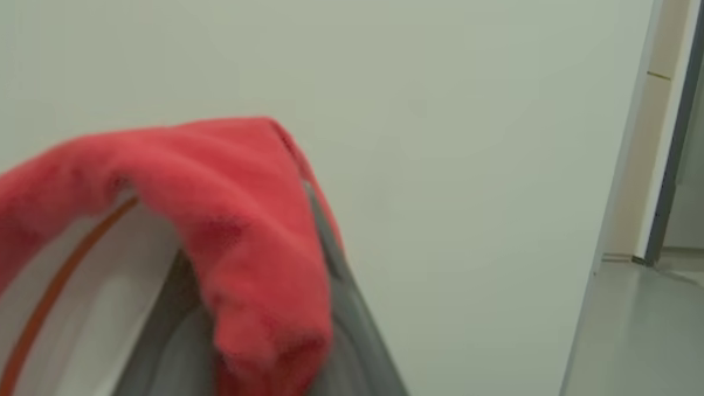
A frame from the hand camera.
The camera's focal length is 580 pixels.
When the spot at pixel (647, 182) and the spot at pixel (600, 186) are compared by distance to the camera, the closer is the spot at pixel (600, 186).
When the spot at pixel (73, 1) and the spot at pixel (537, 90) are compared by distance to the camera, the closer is the spot at pixel (73, 1).
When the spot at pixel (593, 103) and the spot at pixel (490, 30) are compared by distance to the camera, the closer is the spot at pixel (490, 30).
